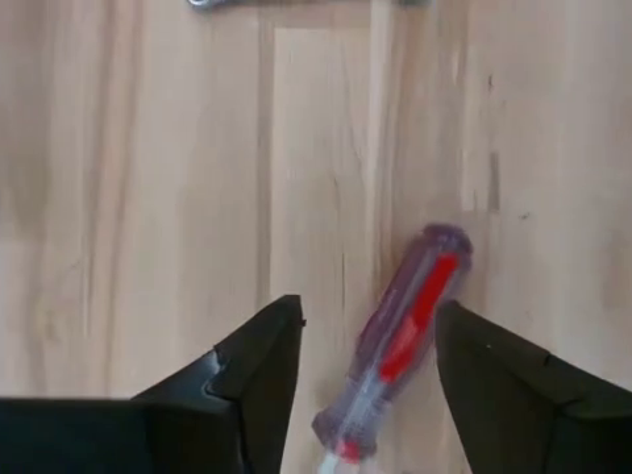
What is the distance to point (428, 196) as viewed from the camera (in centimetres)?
19.5

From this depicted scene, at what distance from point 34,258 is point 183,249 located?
7.5 centimetres

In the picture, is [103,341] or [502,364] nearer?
[502,364]

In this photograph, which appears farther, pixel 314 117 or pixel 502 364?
pixel 314 117

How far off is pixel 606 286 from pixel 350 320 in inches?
4.71

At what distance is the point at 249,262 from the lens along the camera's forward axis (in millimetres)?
203

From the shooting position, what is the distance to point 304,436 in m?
0.201

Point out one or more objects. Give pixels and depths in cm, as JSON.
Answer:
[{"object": "table", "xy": [116, 198], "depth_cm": 20.7}, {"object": "red-handled screwdriver", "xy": [394, 335], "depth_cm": 18.1}]

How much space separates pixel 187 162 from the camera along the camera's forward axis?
0.666 feet

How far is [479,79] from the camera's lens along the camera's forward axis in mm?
191

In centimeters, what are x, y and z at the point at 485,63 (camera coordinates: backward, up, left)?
(-19.1, 7.9, -7.8)

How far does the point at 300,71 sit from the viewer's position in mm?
197

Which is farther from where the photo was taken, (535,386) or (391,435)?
(391,435)

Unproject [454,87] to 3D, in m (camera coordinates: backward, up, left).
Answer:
(-0.192, 0.069, -0.064)

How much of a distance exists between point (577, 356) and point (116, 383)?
0.222 meters

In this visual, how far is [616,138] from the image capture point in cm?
18.8

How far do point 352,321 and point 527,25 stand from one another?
0.518ft

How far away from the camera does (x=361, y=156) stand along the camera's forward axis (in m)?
0.197
